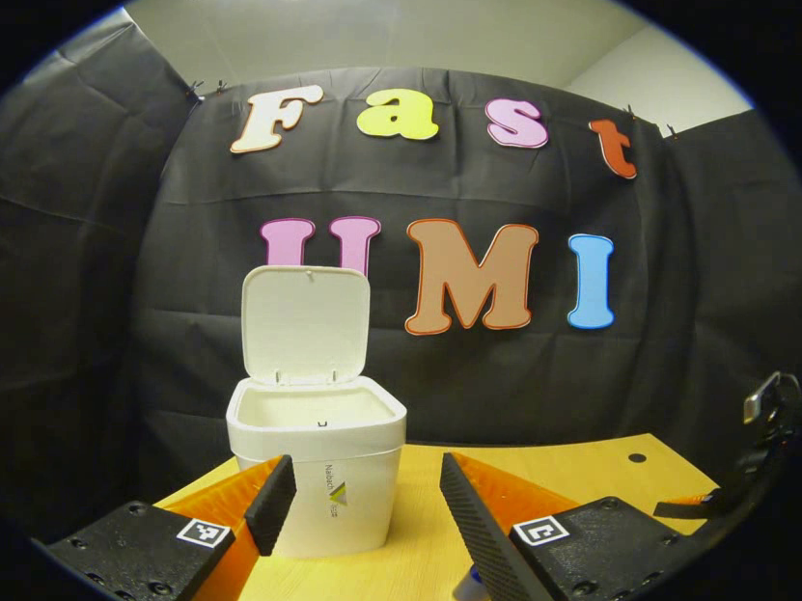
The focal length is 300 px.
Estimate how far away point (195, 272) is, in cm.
74.5
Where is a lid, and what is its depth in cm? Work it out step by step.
Pixel: (304, 301)
Endpoints: (241, 325), (368, 325)
Size in pixels = 368 - 241 = 127 px
Real size ≈ 18.8 cm
Depth = focal length * real size / size in pixels = 300 * 18.8 / 127 = 44.4 cm
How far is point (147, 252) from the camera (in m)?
0.732
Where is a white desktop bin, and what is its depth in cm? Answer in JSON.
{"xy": [313, 412], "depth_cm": 44.9}
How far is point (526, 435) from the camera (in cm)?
68.2
